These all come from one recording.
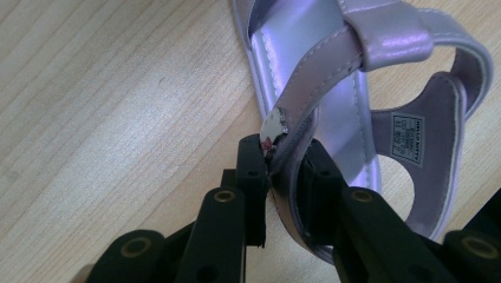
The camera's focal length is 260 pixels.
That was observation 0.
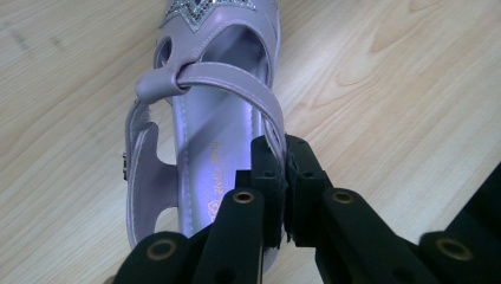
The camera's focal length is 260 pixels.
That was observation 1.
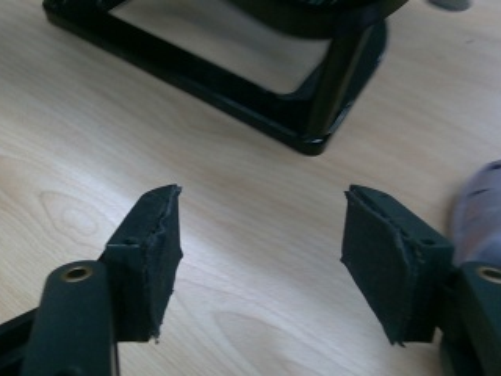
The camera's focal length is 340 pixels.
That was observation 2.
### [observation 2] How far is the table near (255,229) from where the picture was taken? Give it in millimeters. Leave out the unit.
196

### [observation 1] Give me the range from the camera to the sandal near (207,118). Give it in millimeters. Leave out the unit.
150

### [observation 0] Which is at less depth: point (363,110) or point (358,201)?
point (358,201)

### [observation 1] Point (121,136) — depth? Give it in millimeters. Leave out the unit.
187

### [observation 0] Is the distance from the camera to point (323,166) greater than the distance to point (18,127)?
No.

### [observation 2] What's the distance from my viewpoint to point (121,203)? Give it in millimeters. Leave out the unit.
198

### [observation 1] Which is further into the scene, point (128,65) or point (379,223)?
point (128,65)

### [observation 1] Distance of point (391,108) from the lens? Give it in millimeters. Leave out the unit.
202

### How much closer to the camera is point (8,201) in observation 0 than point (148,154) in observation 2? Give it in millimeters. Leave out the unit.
89

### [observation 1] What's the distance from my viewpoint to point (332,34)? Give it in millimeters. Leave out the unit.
213

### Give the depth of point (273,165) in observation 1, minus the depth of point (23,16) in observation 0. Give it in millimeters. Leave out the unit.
-34

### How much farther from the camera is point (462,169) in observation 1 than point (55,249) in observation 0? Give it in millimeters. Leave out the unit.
63

